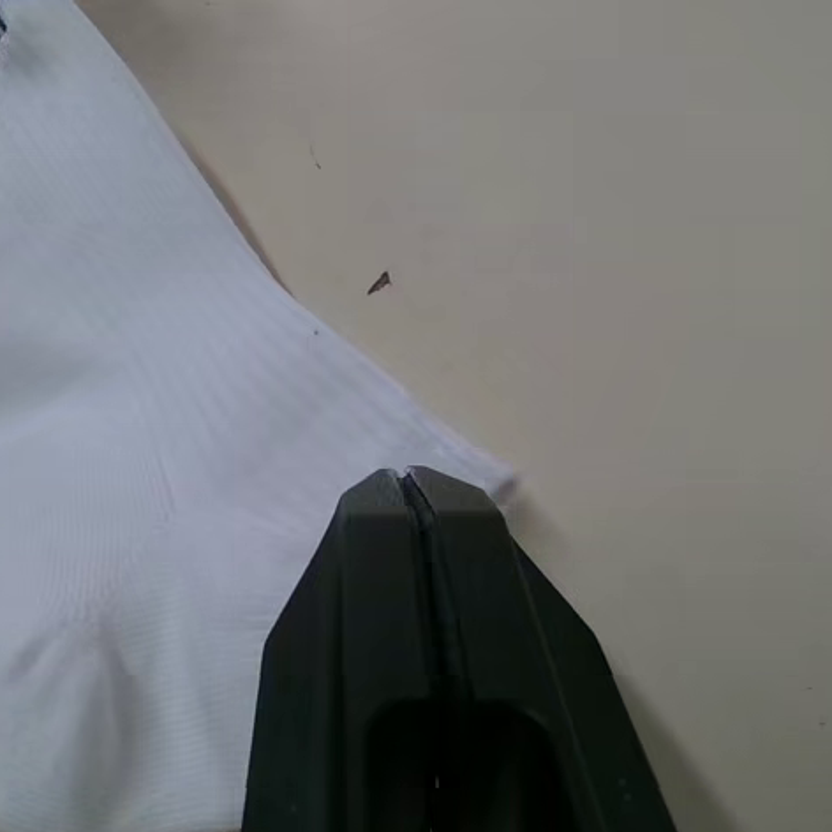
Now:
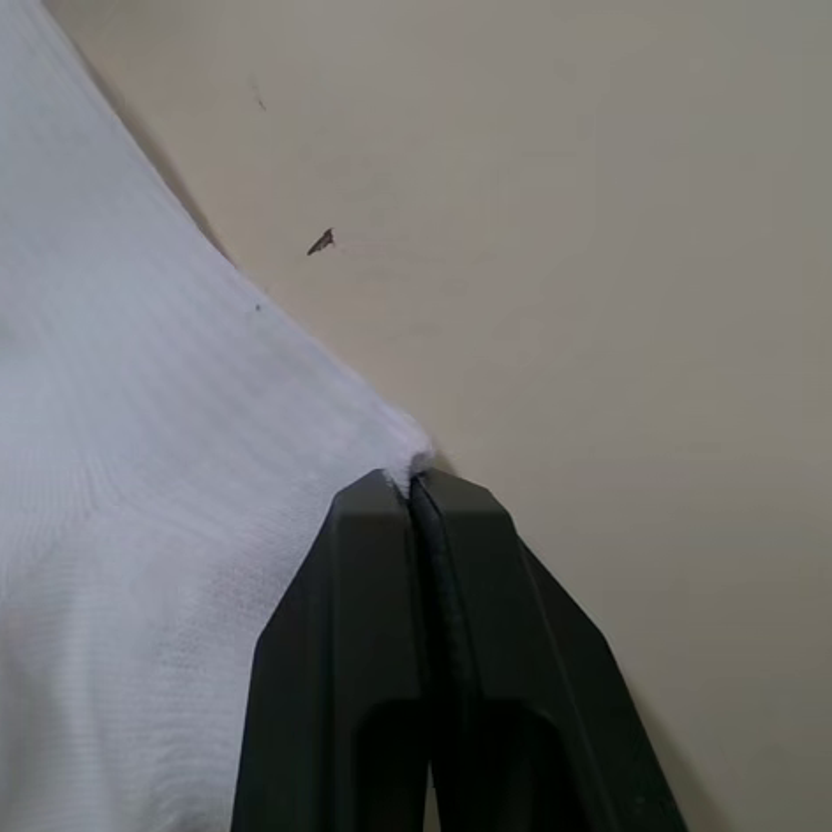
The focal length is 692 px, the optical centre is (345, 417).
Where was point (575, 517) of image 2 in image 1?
[610, 512]
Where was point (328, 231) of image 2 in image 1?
[385, 273]
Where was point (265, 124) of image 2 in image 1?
[321, 183]
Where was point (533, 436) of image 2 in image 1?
[570, 443]
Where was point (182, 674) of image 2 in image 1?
hidden
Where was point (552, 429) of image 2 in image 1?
[587, 437]
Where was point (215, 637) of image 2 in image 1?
hidden
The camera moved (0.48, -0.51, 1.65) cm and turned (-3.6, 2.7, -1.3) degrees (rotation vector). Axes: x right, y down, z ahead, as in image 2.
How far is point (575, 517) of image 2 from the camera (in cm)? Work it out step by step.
In image 1: (610, 512)
Lens distortion: small
Without the rotation = (610, 512) rotated by (3.6, -2.7, 1.3) degrees = (570, 472)
Disparity in y = 472 - 517 = -45 px
Pixels from centre = 472 - 417 = 55 px
Depth = (focal length × move down - pixels from centre × move ahead) / disparity = (692 × (-0.51) - 55 × 1.65) / (-45) = (-352.92 - 90.75) / (-45) = -443.67 / (-45) = 9.9 cm
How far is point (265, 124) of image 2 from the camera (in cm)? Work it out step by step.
In image 1: (321, 183)
Lens distortion: small
Without the rotation = (321, 183) rotated by (3.6, -2.7, 1.3) degrees = (293, 132)
Disparity in x = 293 - 265 = 28 px
Pixels from centre = 293 - 345 = -52 px
Depth = (focal length × move right - pixels from centre × move ahead) / disparity = (692 × 0.48 - (-52) × 1.65) / 28 = (332.16 - (-85.8)) / 28 = 417.96 / 28 = 14.9 cm
